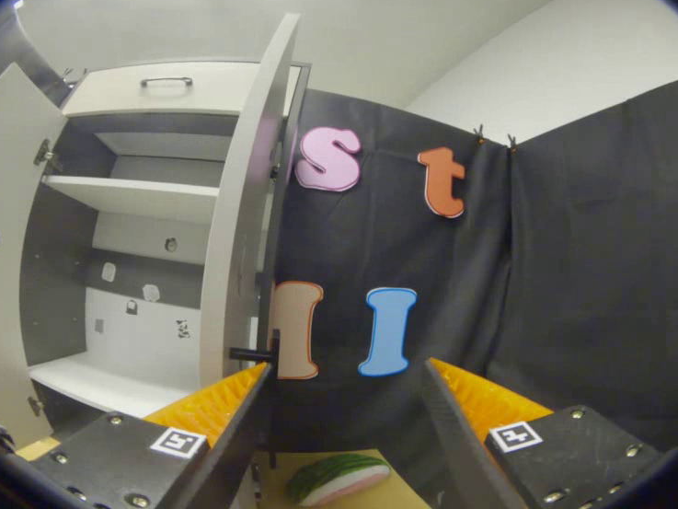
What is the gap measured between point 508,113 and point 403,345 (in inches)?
46.45

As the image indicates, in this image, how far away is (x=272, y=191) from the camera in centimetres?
41.6

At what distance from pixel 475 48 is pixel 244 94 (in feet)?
5.556

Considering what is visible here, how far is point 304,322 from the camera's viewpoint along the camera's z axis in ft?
2.450

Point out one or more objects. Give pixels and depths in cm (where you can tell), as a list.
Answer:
- toy watermelon slice [338, 476]
- drawer [168, 89]: 39.9 cm

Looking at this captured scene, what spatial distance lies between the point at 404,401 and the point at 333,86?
7.210 feet

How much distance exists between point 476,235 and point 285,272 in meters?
0.594

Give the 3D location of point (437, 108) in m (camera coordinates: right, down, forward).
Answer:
(0.629, -1.056, 1.601)

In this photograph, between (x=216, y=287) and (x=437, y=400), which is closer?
(x=437, y=400)

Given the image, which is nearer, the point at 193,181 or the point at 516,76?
the point at 193,181

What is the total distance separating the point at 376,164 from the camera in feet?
2.762

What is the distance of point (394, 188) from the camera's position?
2.758ft

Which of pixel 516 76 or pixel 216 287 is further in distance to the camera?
pixel 516 76

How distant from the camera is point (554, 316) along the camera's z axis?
64.5cm

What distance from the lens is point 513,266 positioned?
0.828 m

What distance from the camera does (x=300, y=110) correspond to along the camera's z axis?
45.0 cm

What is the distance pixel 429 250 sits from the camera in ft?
2.740

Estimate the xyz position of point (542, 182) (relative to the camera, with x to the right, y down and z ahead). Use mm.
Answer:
(663, -259, 773)
